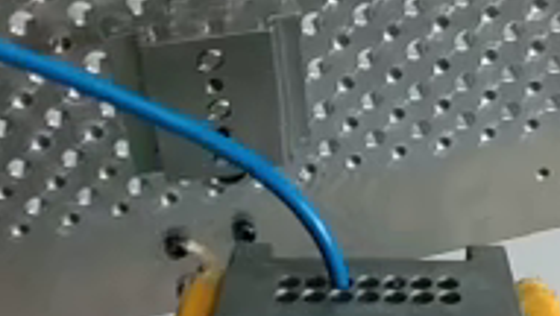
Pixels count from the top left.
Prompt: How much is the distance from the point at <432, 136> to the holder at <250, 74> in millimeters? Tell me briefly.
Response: Best guess: 181 mm.

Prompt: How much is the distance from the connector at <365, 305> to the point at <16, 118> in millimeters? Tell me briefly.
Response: Best guess: 248 mm.

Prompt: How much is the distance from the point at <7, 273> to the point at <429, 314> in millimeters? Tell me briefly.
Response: Best guess: 300 mm.

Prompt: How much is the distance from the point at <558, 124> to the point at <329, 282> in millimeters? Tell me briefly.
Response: Best guess: 284 mm.

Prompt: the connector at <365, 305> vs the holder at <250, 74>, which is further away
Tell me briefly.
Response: The farther one is the holder.

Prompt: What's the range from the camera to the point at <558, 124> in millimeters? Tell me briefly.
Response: Close to 380 mm.

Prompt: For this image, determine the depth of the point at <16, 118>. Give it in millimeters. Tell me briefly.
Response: 339 mm, roughly.

